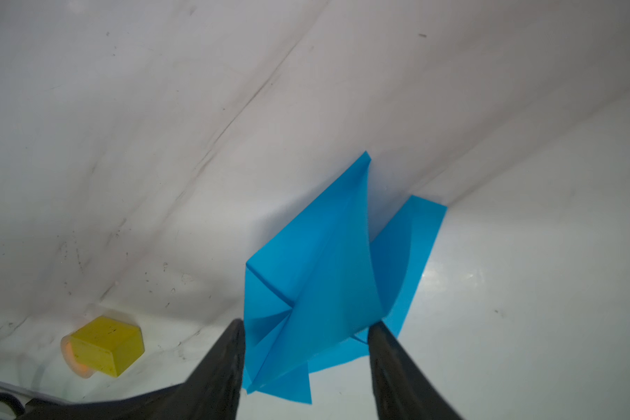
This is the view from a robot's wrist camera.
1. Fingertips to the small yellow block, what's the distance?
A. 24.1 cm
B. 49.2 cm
A. 24.1 cm
